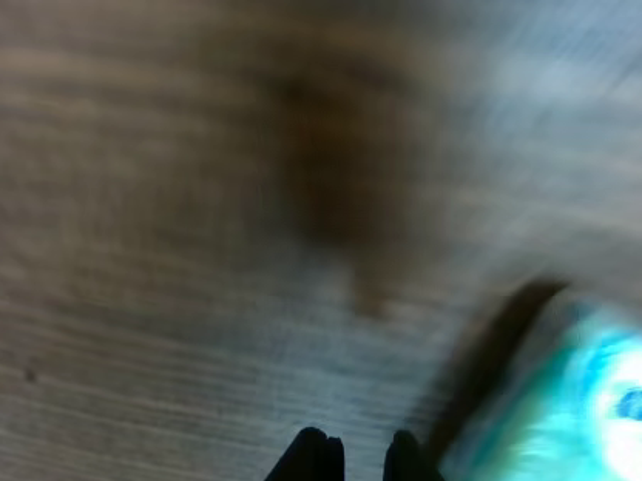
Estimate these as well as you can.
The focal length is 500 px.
1. How much distance separates the camera from the teal tissue packet at (x=624, y=457)?
0.092 m
2. Is the target, the teal tissue packet at (x=624, y=457), left or right of where the fingers are?
Right
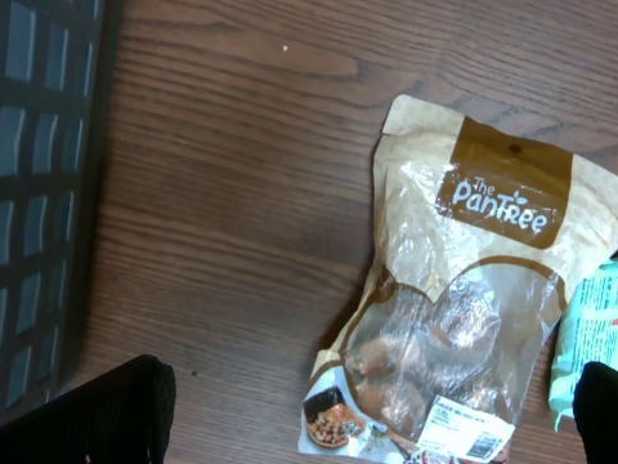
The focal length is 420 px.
3. How much distance separates the camera from the white label at (x=464, y=433)?
0.248 m
4. Is the target, the tan-and-brown snack pouch at (x=501, y=212), left or right of where the fingers are?
Right
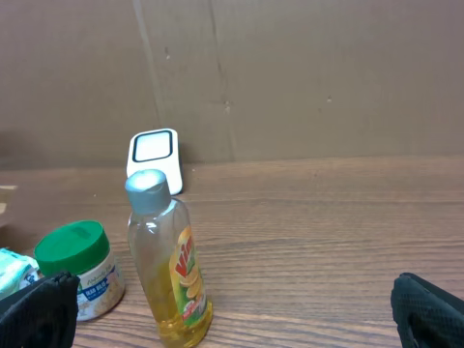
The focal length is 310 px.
5. How much distance separates the camera from the teal packet at (x=4, y=272)?
0.314 m
6. Is the target, the teal packet at (x=4, y=272), left or right of where the fingers are?
Left
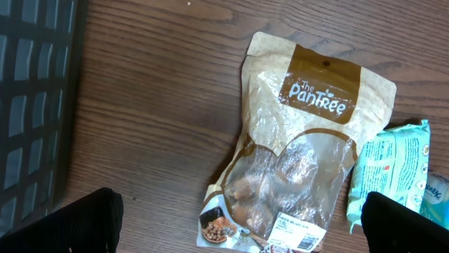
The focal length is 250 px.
7. How much distance separates the camera from the white label at (x=295, y=234)?
0.248 m
8. Is the target, the teal packet at (x=391, y=164), left or right of where the fingers are?
Right
